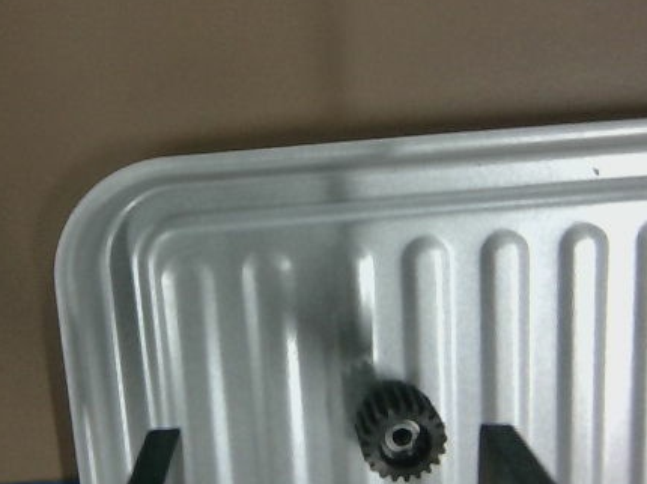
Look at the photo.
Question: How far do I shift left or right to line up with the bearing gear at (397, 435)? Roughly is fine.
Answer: right: 2 cm

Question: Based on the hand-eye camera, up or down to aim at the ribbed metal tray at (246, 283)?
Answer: up

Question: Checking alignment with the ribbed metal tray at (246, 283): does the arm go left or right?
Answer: left

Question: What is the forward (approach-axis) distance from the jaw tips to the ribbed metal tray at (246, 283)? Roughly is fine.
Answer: 2 cm

